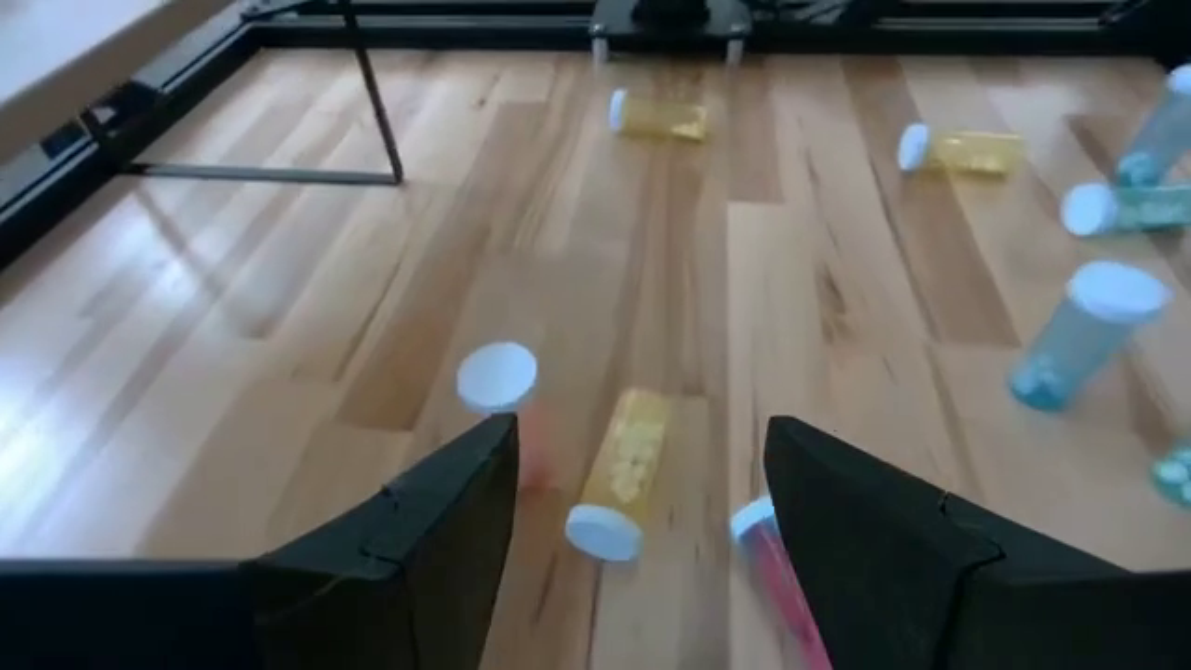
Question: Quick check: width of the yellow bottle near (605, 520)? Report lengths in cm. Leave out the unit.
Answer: 2.4

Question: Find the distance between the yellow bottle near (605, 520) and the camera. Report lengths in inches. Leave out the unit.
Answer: 7.9

